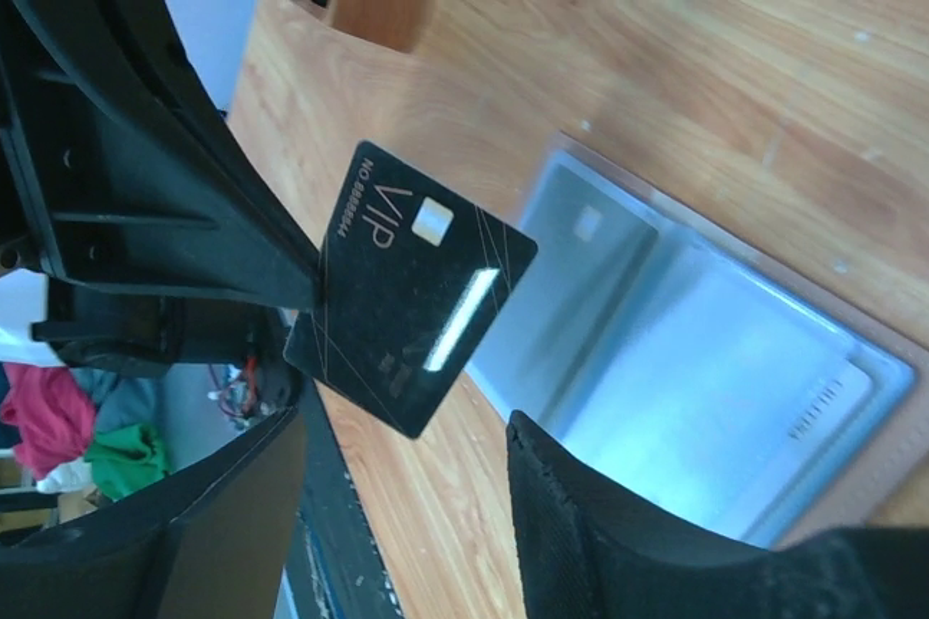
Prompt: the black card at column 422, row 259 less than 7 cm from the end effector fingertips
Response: yes

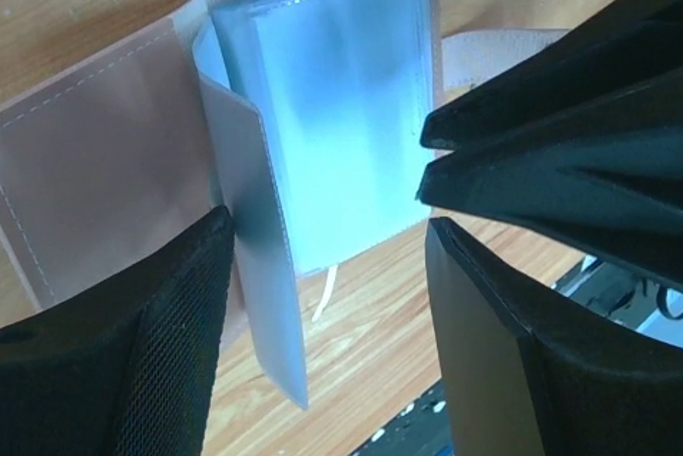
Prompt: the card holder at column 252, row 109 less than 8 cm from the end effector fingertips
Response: yes

